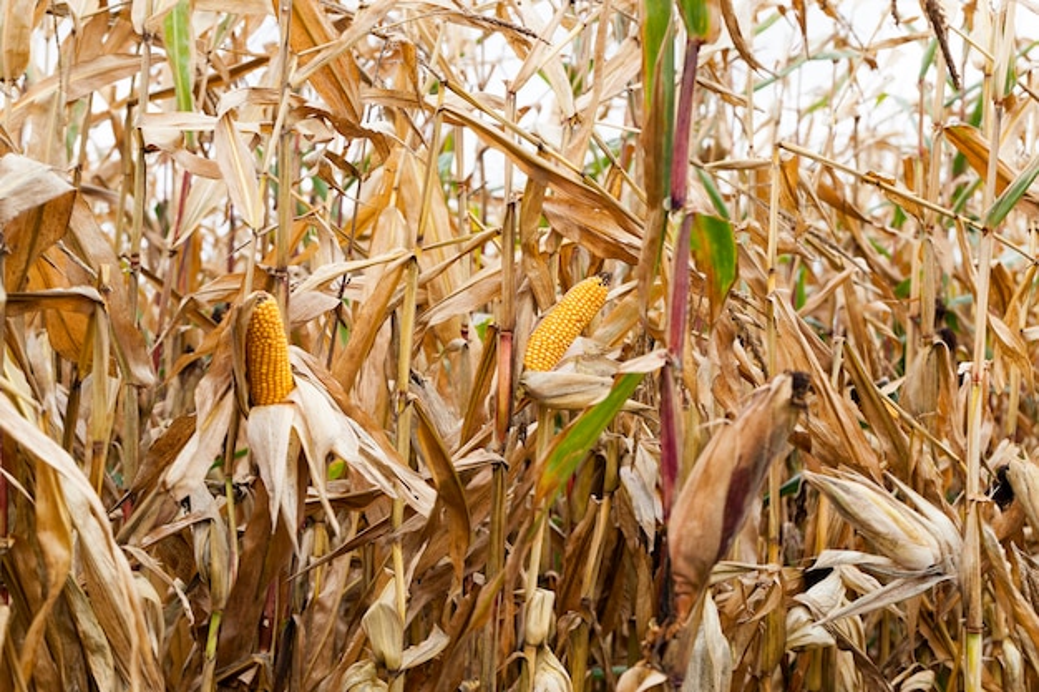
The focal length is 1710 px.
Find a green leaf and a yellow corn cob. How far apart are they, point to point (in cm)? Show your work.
Green leaf: pixel (583, 437), depth ≈ 190.3 cm
Yellow corn cob: pixel (268, 354), depth ≈ 198.0 cm
Offset across the image ≈ 37.3 cm
Depth offset = 198.0 - 190.3 = 7.7 cm
Distance = √(offset across the image² + depth offset²) = √(37.3² + 7.7²) = 38.1 cm
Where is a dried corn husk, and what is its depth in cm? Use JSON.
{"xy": [727, 483], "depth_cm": 172.6}
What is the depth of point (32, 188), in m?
1.937
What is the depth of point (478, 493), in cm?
225.9
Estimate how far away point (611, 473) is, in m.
2.472
